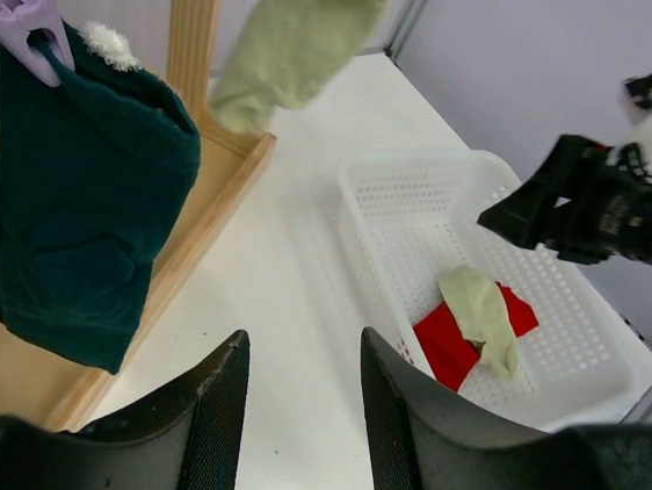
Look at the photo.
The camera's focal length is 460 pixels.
Where's the teal sock at pixel (79, 221) relative to the claw, left or right?
a: right b: left
b: left
I want to know the distance between the gripper fingertips and the lavender clip at pixel (26, 22).
a: 22.8 centimeters b: 13.5 centimeters
b: 13.5 centimeters
Robot, how far forward along the tool axis is the teal sock at pixel (79, 221) from your fingertips?
a: 4.1 centimeters b: 2.8 centimeters c: 8.8 centimeters d: 6.0 centimeters
d: 6.0 centimeters
What is the lateral distance, with direction, from the gripper tips to the hanging cream sock at pixel (288, 51) in cm?
1.0 centimeters to the left.
How far should the end effector advance along its axis to be level with the hanging cream sock at pixel (288, 51)?
a: 45.9 centimeters b: 23.4 centimeters c: 11.9 centimeters d: 6.1 centimeters
b: 23.4 centimeters
